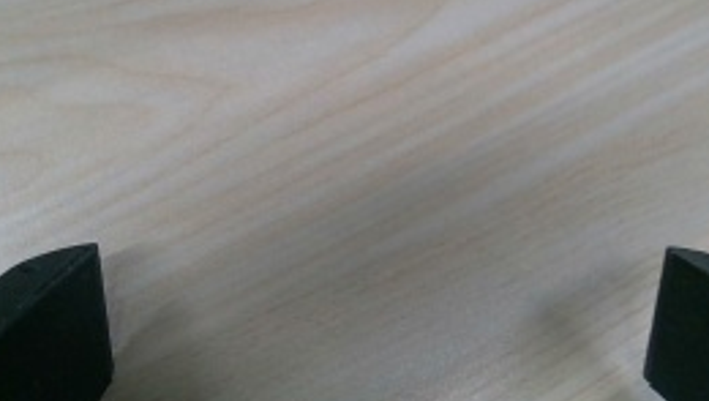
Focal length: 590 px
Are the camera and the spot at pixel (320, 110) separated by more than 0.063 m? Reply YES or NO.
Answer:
YES
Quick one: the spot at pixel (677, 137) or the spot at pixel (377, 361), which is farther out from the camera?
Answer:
the spot at pixel (677, 137)
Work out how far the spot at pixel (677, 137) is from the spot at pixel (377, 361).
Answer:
0.102 m
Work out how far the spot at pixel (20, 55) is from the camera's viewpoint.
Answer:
0.155 m
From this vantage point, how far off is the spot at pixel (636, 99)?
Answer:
0.167 m
